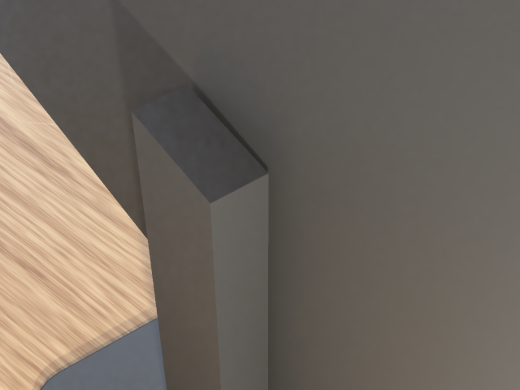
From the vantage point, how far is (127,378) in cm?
68.2

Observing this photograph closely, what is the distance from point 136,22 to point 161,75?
0.02 meters

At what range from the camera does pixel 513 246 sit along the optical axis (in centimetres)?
30.9

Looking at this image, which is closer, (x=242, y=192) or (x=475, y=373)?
(x=475, y=373)

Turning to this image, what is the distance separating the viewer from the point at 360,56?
1.092ft

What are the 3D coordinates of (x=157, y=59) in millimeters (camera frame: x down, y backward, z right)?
(-55, -474, -41)

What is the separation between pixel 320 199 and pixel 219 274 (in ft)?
0.22

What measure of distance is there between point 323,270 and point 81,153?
25.1 centimetres

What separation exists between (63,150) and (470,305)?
51.0cm

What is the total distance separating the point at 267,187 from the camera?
16.94 inches

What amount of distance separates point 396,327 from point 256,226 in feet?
0.25

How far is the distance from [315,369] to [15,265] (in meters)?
0.32

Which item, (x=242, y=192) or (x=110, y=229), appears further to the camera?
(x=110, y=229)

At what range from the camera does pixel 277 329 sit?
0.50 metres

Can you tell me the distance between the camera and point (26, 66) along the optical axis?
65.7cm

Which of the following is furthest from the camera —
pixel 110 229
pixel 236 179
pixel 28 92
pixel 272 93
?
pixel 28 92

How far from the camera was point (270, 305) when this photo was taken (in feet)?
1.61

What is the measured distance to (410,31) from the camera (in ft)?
1.00

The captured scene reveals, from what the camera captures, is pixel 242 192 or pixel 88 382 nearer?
pixel 242 192

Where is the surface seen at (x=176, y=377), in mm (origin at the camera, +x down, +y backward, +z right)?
(89, -572, -41)

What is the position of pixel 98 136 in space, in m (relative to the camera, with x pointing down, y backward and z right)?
(-0.030, -0.597, -0.082)

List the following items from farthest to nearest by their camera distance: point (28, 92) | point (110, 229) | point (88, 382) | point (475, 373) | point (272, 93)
point (28, 92) → point (110, 229) → point (88, 382) → point (272, 93) → point (475, 373)

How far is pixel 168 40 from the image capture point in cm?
45.4
